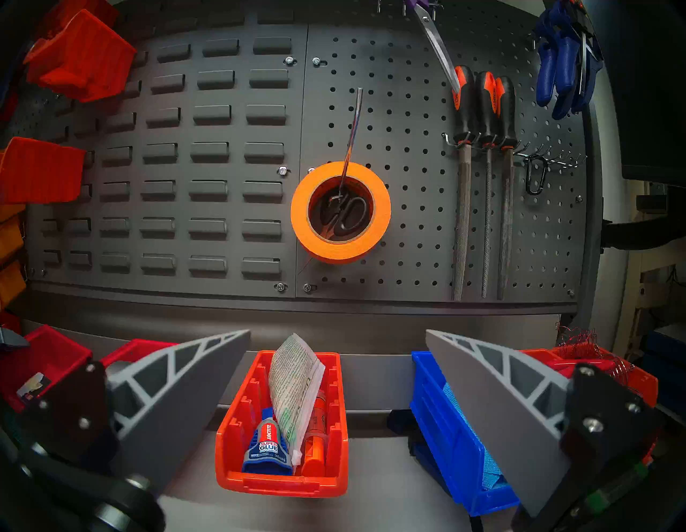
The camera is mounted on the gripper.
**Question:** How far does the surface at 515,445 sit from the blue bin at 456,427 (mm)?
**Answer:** Just about 195 mm.

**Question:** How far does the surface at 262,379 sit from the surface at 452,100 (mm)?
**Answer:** Just about 438 mm.

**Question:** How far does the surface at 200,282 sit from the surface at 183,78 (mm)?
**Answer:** Just about 282 mm.

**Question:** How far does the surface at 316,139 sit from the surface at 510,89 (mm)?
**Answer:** Just about 276 mm.

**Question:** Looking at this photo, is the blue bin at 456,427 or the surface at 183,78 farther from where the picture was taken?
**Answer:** It would be the surface at 183,78.

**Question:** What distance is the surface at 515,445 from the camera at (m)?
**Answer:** I'd say 0.059 m.

